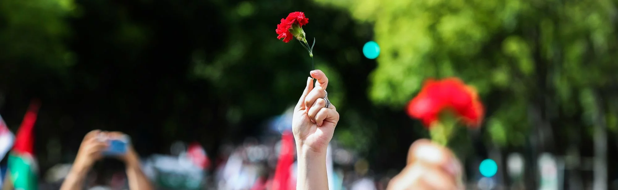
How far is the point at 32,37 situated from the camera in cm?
1861

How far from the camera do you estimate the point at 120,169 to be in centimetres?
2784

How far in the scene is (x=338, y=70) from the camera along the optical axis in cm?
2394

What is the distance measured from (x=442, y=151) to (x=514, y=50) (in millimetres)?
15019

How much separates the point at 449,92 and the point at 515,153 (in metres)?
39.2

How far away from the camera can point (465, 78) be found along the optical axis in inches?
693

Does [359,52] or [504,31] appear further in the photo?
[359,52]

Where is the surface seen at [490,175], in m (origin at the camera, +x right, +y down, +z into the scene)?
(2.10, 0.93, 8.70)

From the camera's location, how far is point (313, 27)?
2273 cm

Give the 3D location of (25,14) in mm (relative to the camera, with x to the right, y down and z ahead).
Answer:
(-6801, -1920, 18047)

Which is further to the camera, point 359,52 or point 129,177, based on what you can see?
point 359,52

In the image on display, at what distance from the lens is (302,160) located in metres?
2.82

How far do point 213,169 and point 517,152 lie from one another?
19669 mm

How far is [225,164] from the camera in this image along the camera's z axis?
26.3m

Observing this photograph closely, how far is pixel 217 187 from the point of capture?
82.5 feet

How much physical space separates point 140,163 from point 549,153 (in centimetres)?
1538

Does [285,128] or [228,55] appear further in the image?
[228,55]

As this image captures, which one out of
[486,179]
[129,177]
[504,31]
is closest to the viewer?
[129,177]

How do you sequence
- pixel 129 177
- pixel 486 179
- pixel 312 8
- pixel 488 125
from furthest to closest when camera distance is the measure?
pixel 486 179, pixel 488 125, pixel 312 8, pixel 129 177

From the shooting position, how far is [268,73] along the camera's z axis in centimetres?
2286

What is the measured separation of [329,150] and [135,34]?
40.3 ft

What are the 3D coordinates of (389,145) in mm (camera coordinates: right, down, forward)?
(3508, 2173, 32656)

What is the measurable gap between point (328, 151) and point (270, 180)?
438 centimetres
